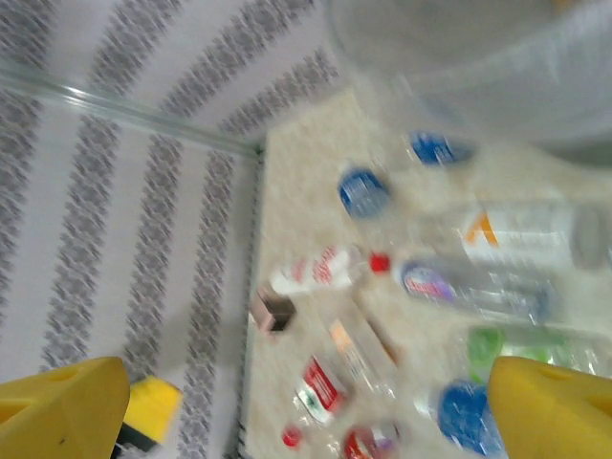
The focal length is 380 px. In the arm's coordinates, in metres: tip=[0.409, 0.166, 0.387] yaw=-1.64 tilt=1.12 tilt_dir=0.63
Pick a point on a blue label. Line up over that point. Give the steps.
Blue label: at (432, 148)
Spot straight below the gripper: right of the picture
Gap right in the picture ≈ -0.145 m
Gap up in the picture ≈ 0.238 m
Picture right, in the arm's axes = (cos(yaw), sin(yaw)) = (cos(-1.64), sin(-1.64)) = (-0.069, -0.998)
Picture up, in the arm's axes = (-sin(yaw), cos(yaw)) = (0.998, -0.069)
Move = gap right · picture right + gap up · picture up = -0.145 · (-0.069, -0.998) + 0.238 · (0.998, -0.069) = (0.248, 0.128) m
Target = tip + move = (0.409, 0.166) + (0.248, 0.128) = (0.657, 0.294) m
Length of the move = √(0.248² + 0.128²) = 0.279 m
Lined up already (within 0.02 m)? 0.279 ≥ 0.02, so no
